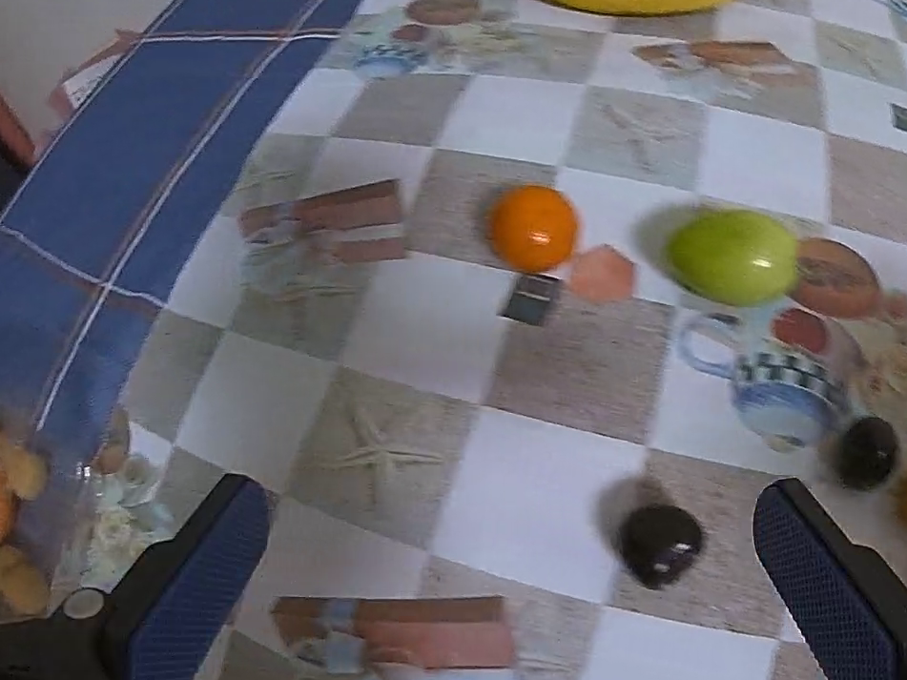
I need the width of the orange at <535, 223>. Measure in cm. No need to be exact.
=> 4 cm
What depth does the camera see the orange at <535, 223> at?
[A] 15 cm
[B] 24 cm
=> [B] 24 cm
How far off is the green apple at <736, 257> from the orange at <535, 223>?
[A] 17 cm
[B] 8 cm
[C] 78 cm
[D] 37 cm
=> [B] 8 cm
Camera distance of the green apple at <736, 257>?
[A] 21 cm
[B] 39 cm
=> [A] 21 cm
